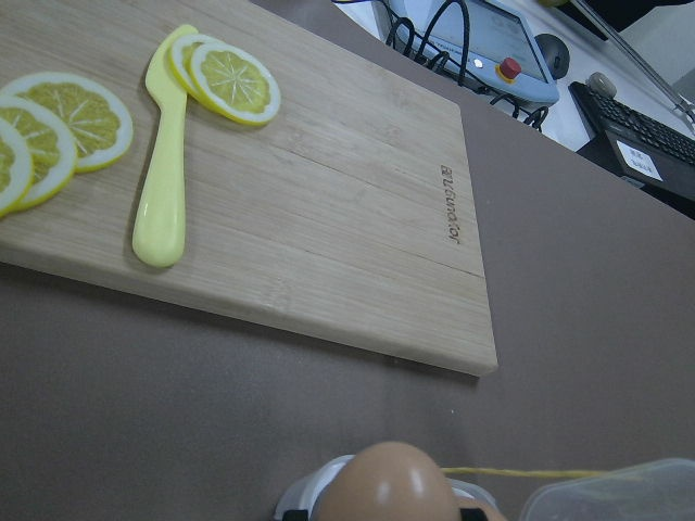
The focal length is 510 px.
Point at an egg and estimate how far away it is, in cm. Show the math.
Location: (392, 482)
Edge pixels: (332, 481), (447, 481)
Apparent span = 447 − 332 = 115 px
Physical span ≈ 3.7 cm
Distance = focal length × physical span / apparent span = 510 × 3.7 / 115 = 16.4 cm
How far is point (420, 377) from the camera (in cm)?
29.1
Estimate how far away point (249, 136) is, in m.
0.293
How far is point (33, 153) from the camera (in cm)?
21.6
